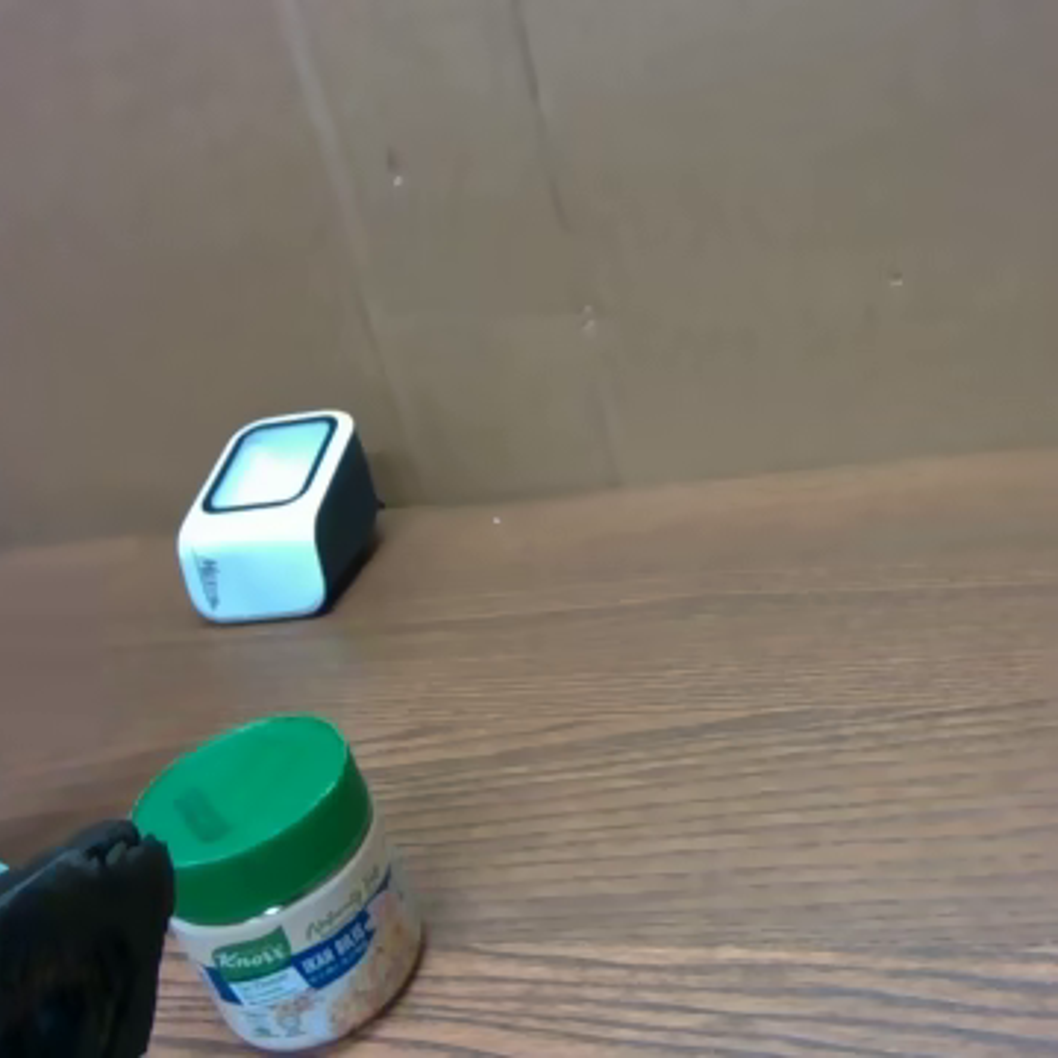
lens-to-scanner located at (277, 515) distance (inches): 22
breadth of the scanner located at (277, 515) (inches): 5
